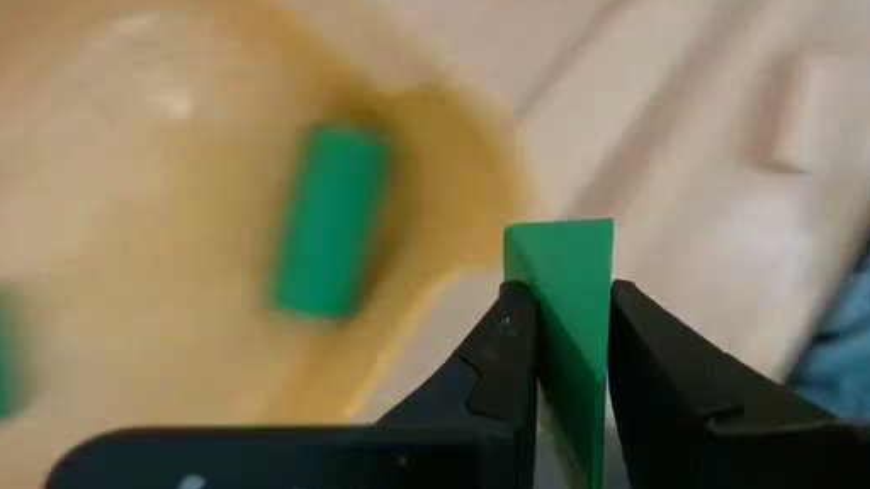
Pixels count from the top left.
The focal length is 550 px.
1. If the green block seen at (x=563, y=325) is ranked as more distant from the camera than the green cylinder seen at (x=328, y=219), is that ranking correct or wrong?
wrong
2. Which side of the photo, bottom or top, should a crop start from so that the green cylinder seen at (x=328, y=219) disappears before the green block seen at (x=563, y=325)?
top
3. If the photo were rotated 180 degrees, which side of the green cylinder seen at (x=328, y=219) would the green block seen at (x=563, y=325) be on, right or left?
left
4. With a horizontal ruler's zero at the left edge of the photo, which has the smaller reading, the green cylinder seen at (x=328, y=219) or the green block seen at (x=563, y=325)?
the green cylinder
